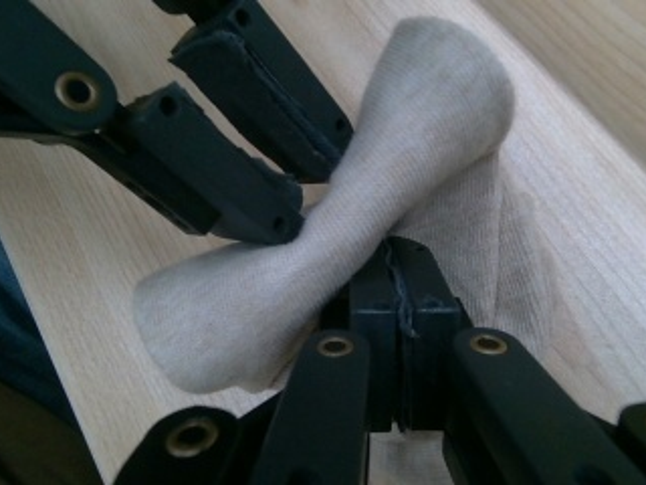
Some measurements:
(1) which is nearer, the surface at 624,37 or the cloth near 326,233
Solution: The cloth near 326,233
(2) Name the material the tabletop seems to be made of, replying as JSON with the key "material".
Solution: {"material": "wood or wood-look laminate"}
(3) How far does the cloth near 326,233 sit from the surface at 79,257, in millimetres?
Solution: Around 98 mm
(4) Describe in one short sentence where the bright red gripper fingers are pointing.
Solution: The gripper fingers are black rather than bright red, and they point toward the fabric in the middle.
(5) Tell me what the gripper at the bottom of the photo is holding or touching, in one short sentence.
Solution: It is gripping a piece of soft beige fabric.
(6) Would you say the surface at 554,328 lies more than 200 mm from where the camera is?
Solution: No
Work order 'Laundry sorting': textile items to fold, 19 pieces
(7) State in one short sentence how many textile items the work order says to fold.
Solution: The work order says to fold 19 pieces.
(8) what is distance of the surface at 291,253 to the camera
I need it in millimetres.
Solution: Around 78 mm
